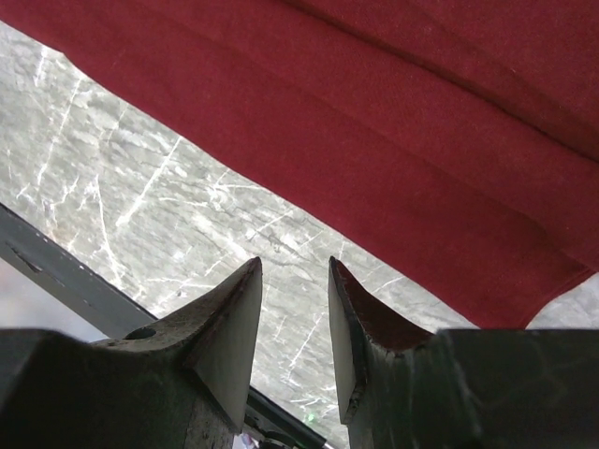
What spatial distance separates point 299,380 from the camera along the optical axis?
1.050 feet

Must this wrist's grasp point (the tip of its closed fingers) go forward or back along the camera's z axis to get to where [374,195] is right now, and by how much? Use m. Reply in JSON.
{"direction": "forward", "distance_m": 0.031}

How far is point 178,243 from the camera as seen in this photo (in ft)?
0.951

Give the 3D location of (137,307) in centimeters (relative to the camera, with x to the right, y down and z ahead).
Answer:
(-18.1, 9.0, 39.0)

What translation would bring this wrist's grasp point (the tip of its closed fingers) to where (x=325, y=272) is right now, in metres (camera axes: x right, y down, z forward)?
(0.017, 0.013, 0.084)

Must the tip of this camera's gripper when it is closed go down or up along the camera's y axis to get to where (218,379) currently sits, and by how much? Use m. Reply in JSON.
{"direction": "down", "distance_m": 0.017}

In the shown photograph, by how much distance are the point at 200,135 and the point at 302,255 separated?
0.095 meters

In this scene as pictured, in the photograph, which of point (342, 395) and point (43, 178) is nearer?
point (342, 395)

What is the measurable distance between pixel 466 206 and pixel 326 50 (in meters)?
0.092

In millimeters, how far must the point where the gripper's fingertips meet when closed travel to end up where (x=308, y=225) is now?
71

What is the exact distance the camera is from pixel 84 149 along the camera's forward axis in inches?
10.93

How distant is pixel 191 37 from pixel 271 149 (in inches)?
2.63

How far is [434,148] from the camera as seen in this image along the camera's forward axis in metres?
0.157

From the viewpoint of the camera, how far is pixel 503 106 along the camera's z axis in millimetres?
139

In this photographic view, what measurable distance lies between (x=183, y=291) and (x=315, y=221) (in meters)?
0.172

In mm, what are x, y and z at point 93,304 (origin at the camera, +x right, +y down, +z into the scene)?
(-251, 96, 429)

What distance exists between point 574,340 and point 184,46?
0.200m

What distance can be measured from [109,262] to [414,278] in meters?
0.303

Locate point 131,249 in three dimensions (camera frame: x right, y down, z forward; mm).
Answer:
(-157, 24, 329)

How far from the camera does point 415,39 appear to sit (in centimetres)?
14.0

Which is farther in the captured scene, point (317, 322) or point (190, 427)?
point (317, 322)

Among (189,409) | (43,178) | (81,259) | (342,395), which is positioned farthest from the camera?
(81,259)

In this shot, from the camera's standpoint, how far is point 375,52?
0.148m

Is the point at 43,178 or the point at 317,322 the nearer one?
the point at 317,322

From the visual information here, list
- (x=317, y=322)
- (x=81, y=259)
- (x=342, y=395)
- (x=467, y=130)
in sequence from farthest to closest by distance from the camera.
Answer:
(x=81, y=259) > (x=317, y=322) > (x=467, y=130) > (x=342, y=395)

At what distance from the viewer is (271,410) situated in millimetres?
375

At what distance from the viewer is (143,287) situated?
1.178ft
